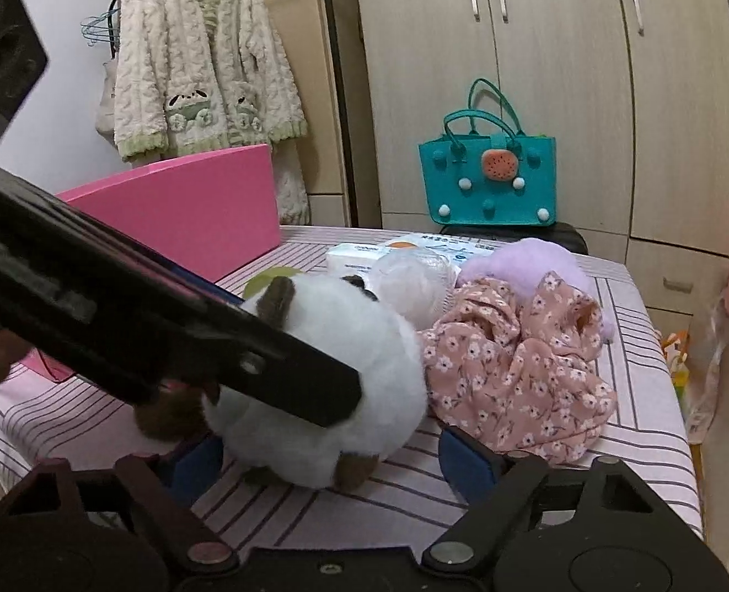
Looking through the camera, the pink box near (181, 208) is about 30 cm away.
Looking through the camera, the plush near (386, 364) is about 12 cm away.
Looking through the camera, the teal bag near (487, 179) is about 86 cm away.
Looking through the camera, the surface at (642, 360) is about 20 cm away.
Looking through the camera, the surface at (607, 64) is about 76 cm away.
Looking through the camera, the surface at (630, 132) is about 81 cm away.
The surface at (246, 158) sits 36 cm from the camera.
